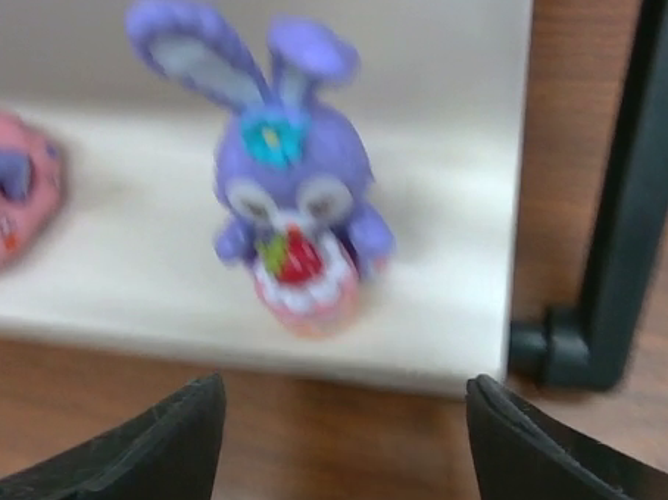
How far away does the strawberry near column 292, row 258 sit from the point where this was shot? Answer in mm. Roughly 140 mm.
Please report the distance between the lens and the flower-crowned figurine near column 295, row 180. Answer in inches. Close to 4.9 in.
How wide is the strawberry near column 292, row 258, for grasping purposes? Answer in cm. The strawberry near column 292, row 258: about 1.3 cm.
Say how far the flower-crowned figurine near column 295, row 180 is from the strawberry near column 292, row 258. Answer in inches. They're about 0.8 in apart.
